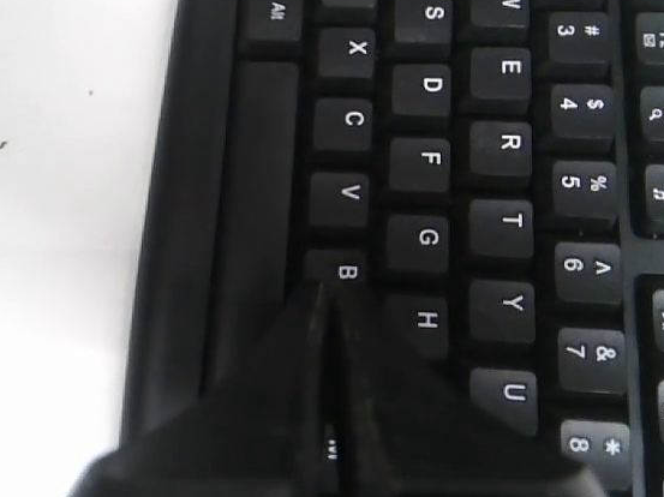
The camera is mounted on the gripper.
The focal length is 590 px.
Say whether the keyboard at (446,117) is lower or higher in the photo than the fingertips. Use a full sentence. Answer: The keyboard at (446,117) is higher in the photo.
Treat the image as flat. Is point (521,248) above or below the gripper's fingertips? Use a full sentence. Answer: Point (521,248) appears above the gripper's fingertips in the image.
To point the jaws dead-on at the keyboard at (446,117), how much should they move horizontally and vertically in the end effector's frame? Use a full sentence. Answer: In the wrist camera view, aligning the jaws with the keyboard takes a move of 1.1 inches right and 1.6 inches up.
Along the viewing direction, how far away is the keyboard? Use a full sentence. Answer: The keyboard appears at a camera distance of 5.7 inches.
